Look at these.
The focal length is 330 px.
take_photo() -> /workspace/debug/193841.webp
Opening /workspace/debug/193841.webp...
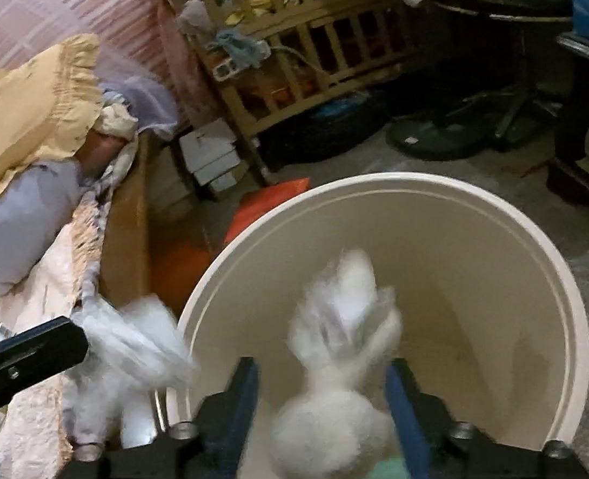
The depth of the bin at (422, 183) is 0.24 metres.
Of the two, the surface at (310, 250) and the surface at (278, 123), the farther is the surface at (278, 123).
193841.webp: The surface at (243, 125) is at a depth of 1.03 metres.
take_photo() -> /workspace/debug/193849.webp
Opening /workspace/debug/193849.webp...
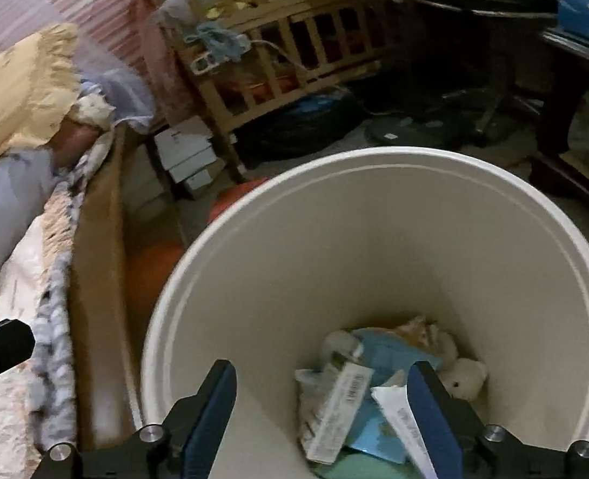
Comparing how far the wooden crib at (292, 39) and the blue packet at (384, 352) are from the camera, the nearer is the blue packet.
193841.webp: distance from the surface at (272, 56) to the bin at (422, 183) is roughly 0.88 metres
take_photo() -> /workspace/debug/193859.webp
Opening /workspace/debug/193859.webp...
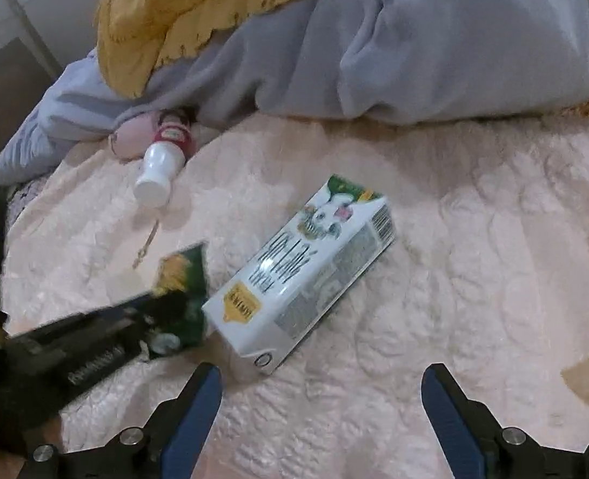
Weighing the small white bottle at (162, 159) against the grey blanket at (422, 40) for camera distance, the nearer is the grey blanket.
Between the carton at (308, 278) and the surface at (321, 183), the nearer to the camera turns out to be the carton at (308, 278).
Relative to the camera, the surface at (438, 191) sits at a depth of 0.21 metres.
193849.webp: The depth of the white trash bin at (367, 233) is 0.28 metres.
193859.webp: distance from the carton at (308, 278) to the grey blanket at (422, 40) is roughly 0.15 metres
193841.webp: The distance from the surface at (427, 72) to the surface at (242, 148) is 0.74 metres.
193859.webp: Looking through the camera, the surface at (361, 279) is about 0.20 metres away.
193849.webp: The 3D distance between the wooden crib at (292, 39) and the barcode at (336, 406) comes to 1.01 metres.
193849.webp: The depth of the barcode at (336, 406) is 0.28 metres.
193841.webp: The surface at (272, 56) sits 0.92 metres from the camera.
